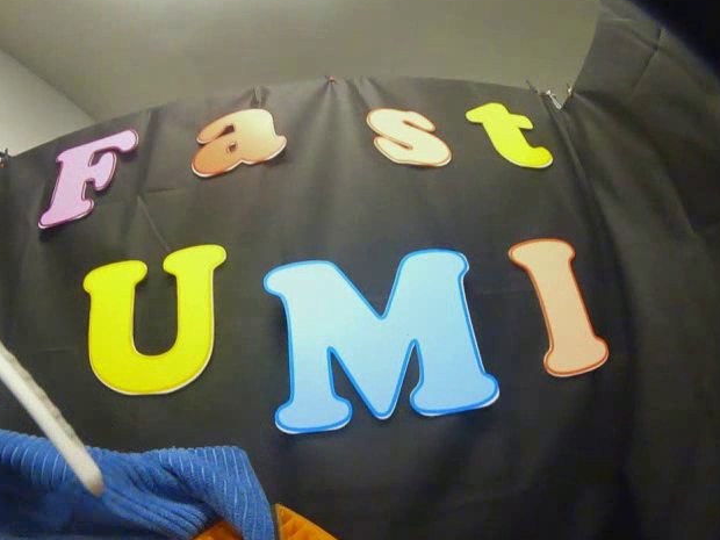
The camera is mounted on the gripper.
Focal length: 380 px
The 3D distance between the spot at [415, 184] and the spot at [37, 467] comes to 74 cm.
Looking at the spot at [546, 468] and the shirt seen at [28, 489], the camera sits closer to the shirt seen at [28, 489].
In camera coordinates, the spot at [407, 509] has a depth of 42 cm.
